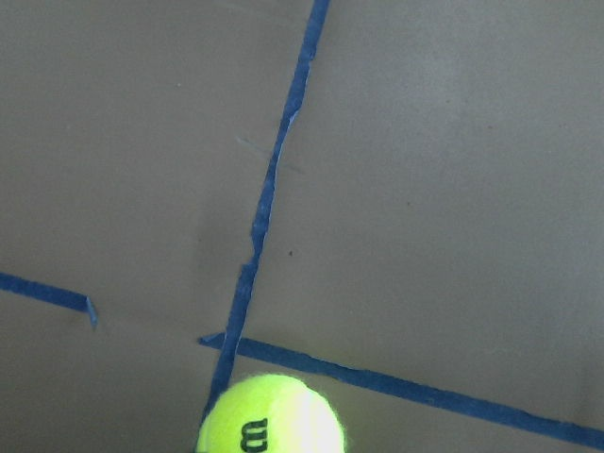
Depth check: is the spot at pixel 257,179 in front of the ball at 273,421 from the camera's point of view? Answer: No.
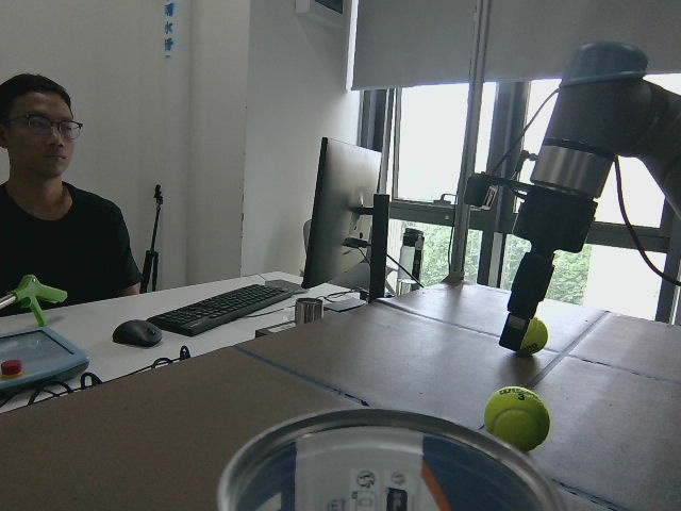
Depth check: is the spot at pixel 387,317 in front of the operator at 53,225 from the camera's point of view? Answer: Yes.
